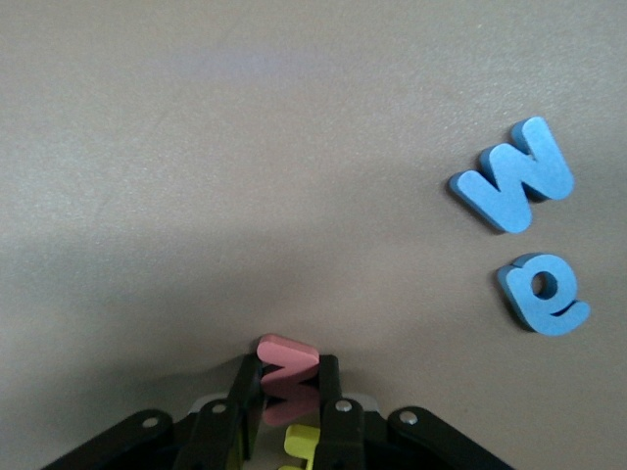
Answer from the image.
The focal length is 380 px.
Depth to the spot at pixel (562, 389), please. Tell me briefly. The spot at pixel (562, 389) appears at a camera distance of 15.6 cm.
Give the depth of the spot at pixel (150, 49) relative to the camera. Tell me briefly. The range from the camera to the spot at pixel (150, 49) is 14.3 cm.
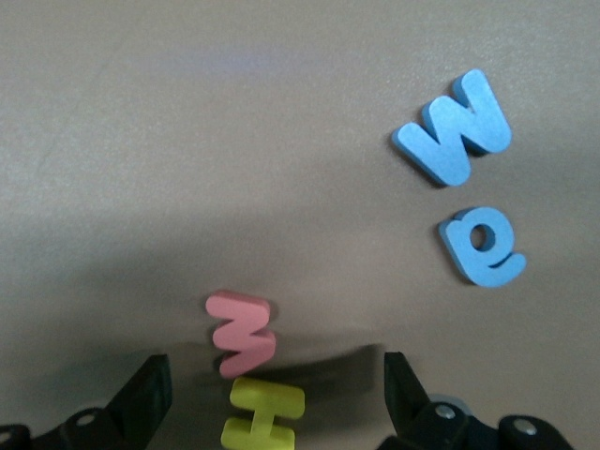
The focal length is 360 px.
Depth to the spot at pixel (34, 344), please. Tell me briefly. The spot at pixel (34, 344) appears at a camera distance of 15.4 cm.
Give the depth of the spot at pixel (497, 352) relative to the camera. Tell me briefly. The range from the camera to the spot at pixel (497, 352) is 15.6 cm.
